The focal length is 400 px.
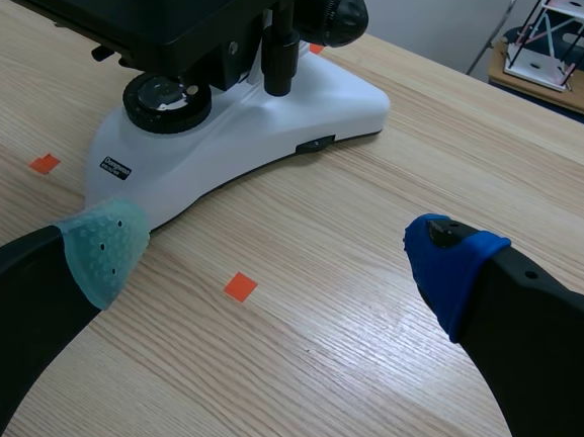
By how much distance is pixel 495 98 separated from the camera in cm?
47.4

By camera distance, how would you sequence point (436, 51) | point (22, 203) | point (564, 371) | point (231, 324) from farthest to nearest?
point (436, 51) > point (22, 203) > point (231, 324) > point (564, 371)

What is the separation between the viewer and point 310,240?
1.120ft

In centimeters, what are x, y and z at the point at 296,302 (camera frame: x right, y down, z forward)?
(0.3, 6.6, 30.9)

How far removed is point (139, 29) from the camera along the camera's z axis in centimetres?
17.6

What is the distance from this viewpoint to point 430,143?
42.1cm

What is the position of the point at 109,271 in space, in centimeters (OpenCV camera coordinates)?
(-5.0, 1.4, 10.9)

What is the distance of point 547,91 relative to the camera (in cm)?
103.9

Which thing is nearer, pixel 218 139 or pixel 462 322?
pixel 462 322

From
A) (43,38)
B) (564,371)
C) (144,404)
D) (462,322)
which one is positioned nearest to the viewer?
(564,371)

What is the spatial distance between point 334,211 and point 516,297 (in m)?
0.282

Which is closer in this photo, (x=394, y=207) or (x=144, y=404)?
(x=144, y=404)

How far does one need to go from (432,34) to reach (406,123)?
1.137 metres

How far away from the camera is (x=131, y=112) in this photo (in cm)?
29.2

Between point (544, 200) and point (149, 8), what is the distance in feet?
1.273

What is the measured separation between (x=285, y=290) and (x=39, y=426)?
0.594 feet

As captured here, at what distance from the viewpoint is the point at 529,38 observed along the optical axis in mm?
1057

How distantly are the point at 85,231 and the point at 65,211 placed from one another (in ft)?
0.899

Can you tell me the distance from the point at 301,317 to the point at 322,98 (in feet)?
0.646

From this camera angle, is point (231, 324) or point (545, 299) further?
point (231, 324)

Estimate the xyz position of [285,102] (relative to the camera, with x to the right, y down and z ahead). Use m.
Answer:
(-0.005, -0.102, 0.349)

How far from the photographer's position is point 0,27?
1.514 ft

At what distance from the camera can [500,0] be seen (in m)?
1.198
